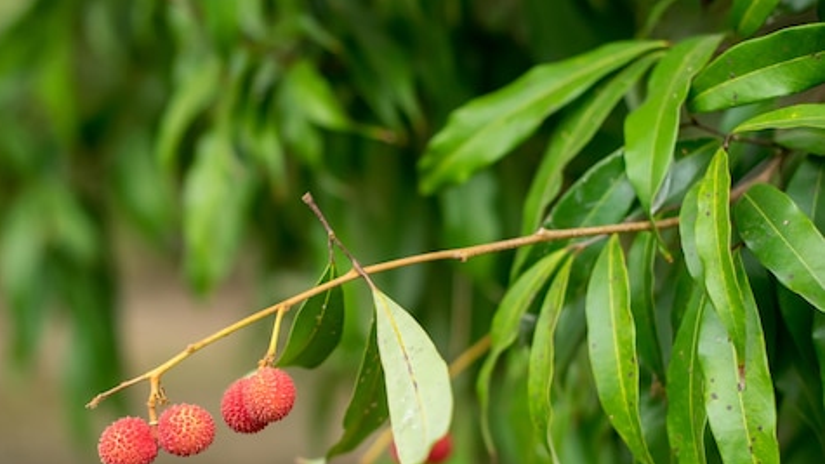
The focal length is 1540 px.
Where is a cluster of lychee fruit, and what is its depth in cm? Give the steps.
Location: (198, 421)
Opposite edges: (99, 456), (296, 386)
Size in pixels = sqrt((296 - 99)**2 + (456 - 386)**2) = 209 px
Actual size ~ 9.7 cm
Depth = focal length * actual size / size in pixels = 1540 * 9.7 / 209 = 71.5 cm
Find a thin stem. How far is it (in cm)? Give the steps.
Location: (388, 268)
Opposite edges: (85, 404), (674, 221)
Size in pixels = sqrt((674 - 85)**2 + (404 - 221)**2) = 617 px
Actual size ~ 29.0 cm
Depth = focal length * actual size / size in pixels = 1540 * 29.0 / 617 = 72.4 cm
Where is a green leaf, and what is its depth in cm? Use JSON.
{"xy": [744, 417], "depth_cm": 71.2}
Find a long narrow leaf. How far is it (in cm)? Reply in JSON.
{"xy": [617, 351], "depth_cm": 74.9}
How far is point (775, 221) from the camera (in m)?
0.735
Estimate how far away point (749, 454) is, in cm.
71.0
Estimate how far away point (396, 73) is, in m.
1.076
